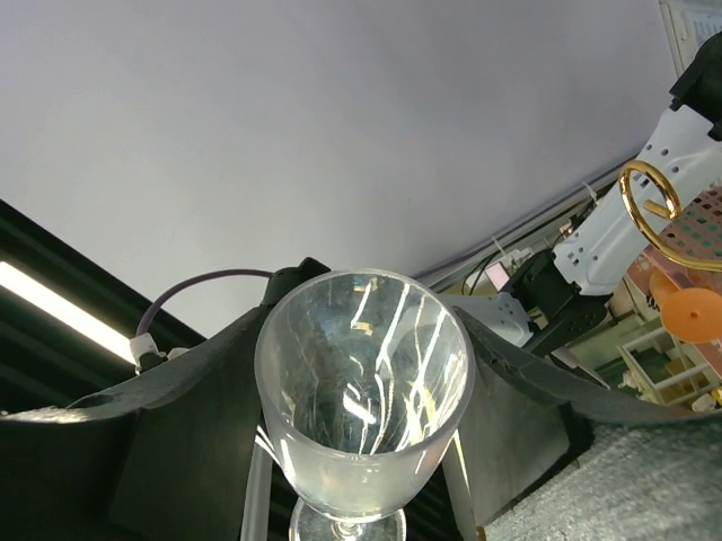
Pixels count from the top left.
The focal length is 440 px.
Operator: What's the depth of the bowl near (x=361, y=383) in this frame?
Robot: 16.9 cm
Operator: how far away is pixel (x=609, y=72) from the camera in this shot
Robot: 63.5 cm
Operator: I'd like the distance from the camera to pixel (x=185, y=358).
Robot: 9.9 cm
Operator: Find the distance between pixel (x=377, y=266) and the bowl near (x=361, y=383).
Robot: 63.6 cm
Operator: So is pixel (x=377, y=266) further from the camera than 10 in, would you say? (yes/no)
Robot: yes
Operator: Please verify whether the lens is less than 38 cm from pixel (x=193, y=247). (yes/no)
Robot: no
